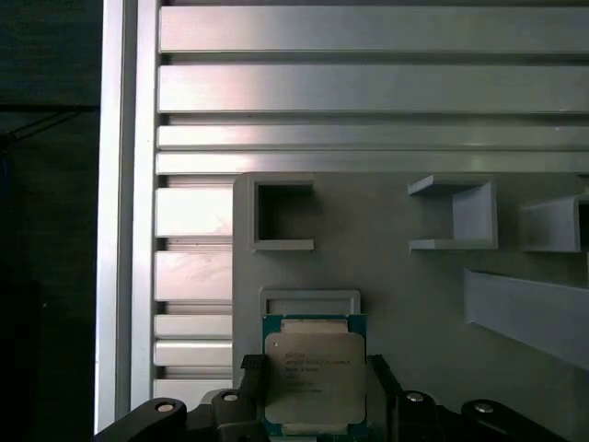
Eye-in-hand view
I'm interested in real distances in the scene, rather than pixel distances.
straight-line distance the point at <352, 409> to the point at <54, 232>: 118.3 centimetres
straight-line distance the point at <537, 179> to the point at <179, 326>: 24.1 centimetres
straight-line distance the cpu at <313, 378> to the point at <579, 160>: 21.9 centimetres
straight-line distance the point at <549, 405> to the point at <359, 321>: 15.6 centimetres
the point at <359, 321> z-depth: 15.8 centimetres
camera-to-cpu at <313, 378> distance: 15.1 centimetres
